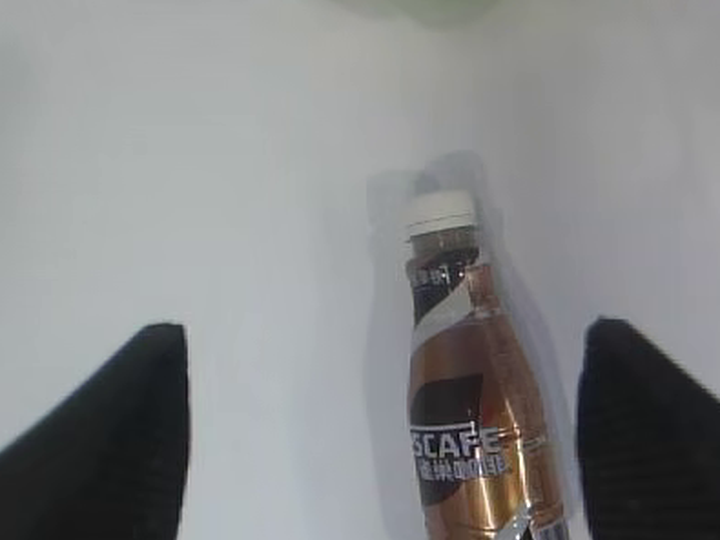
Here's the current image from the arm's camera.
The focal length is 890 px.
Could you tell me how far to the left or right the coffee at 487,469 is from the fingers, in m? Right: 0.044 m
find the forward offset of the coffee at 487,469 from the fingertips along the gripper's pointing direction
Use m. Approximately 0.186 m
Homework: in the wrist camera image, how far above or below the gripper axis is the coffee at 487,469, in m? Down: 0.173 m
